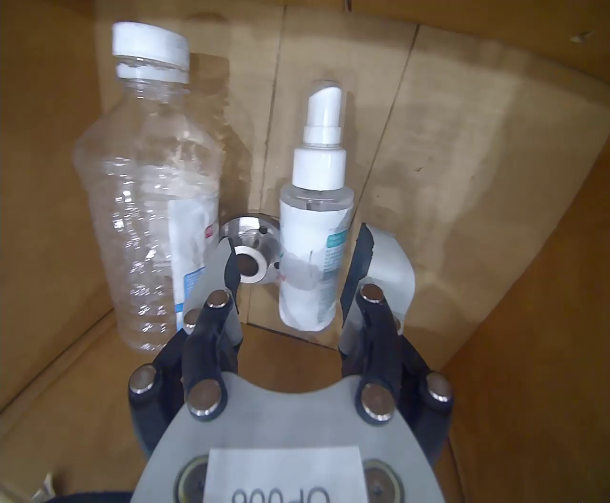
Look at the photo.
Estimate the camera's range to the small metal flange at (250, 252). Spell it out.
Fourteen centimetres.
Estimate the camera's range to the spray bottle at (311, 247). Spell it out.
Twelve centimetres.
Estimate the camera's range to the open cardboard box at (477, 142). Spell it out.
Eleven centimetres.
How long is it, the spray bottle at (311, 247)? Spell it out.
Thirteen centimetres.
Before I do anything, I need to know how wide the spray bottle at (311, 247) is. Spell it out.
Four centimetres.
